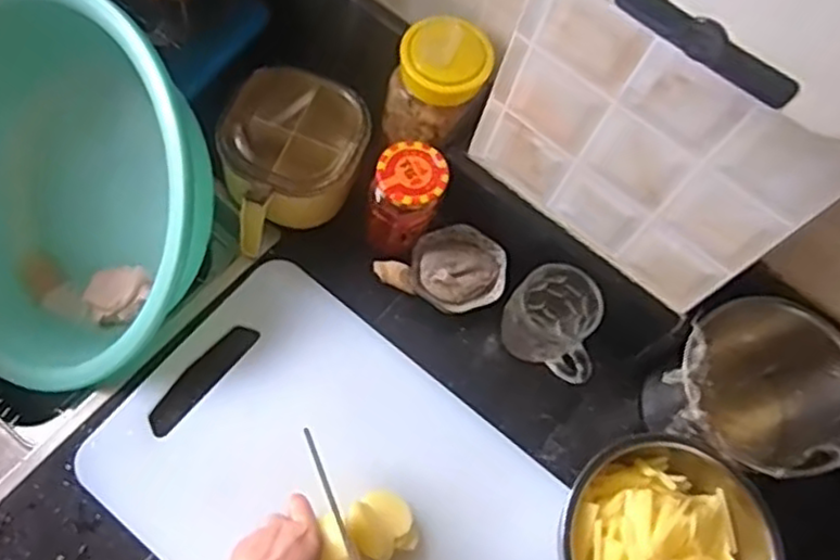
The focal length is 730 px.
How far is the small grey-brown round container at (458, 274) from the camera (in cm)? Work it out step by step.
Edge pixels: (410, 268), (507, 268)
Physical size ≈ 9.8 cm
Size in pixels = 507 − 410 = 97 px
Depth = focal length × physical size / size in pixels = 730 × 9.8 / 97 = 73.8 cm
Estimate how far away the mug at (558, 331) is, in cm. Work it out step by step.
Edge pixels: (566, 263), (566, 383)
Physical size ≈ 11.4 cm
Size in pixels = 383 − 263 = 120 px
Depth = focal length × physical size / size in pixels = 730 × 11.4 / 120 = 69.3 cm
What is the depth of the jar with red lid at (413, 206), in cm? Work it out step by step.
Edge pixels: (422, 142), (384, 258)
Physical size ≈ 11.9 cm
Size in pixels = √((422 − 384)² + (258 − 142)²) = 122 px
Depth = focal length × physical size / size in pixels = 730 × 11.9 / 122 = 71.2 cm
